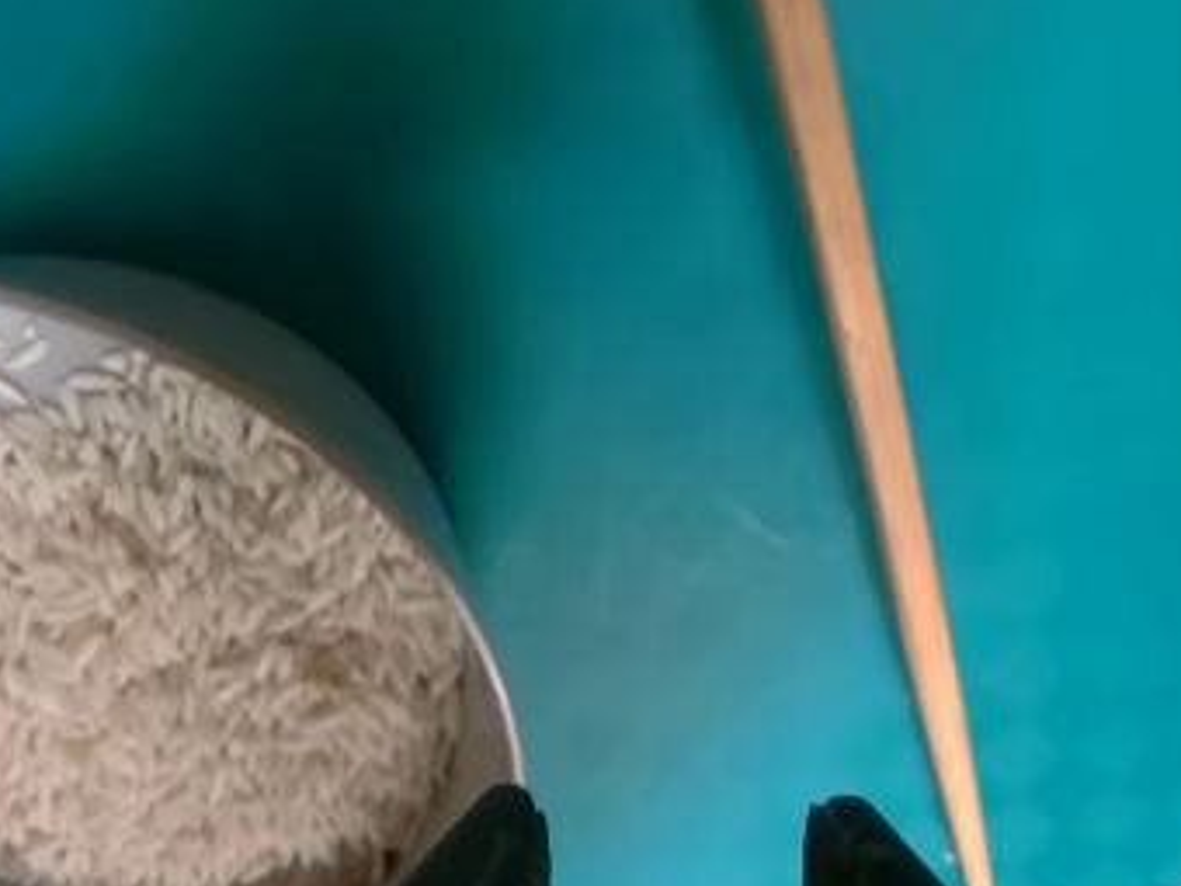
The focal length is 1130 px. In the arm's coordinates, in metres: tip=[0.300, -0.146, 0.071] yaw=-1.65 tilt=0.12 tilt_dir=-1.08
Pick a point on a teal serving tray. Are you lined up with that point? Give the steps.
Teal serving tray: pixel (324, 60)
Spot straight below the gripper: (624, 478)
Error right in the image ~ -0.036 m
Error up in the image ~ 0.058 m
Image right, in the arm's axes = (cos(yaw), sin(yaw)) = (cos(-1.65), sin(-1.65)) = (-0.079, -0.997)
Image up, in the arm's axes = (-sin(yaw), cos(yaw)) = (0.997, -0.079)
Move = error right * image right + error up * image up = -0.036 * (-0.079, -0.997) + 0.058 * (0.997, -0.079) = (0.061, 0.031) m
New position = tip + move = (0.300, -0.146) + (0.061, 0.031) = (0.361, -0.115) m
Length of the move = sqrt(0.061**2 + 0.031**2) = 0.068 m
Lined up (within 0.02 m)? 0.068 >= 0.02, so no
